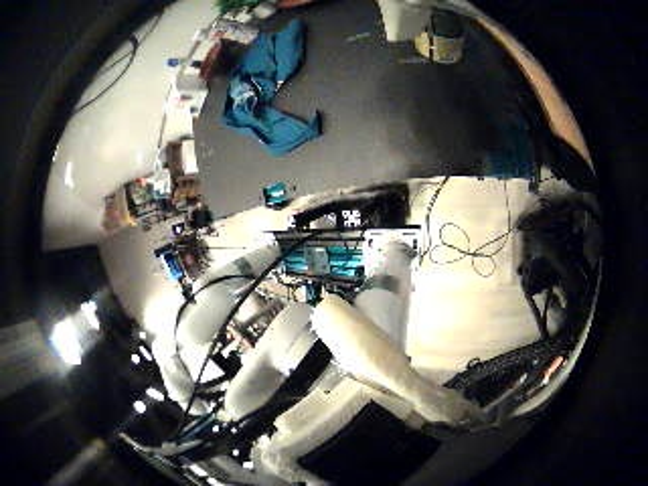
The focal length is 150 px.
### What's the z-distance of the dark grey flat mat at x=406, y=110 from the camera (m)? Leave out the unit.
0.181

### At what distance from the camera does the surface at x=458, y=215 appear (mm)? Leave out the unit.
785

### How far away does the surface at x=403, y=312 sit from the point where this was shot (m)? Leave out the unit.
0.197

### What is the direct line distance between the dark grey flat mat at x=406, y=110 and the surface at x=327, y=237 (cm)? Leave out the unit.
36.8

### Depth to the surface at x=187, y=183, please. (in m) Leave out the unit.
1.095

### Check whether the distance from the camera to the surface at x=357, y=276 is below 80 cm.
yes

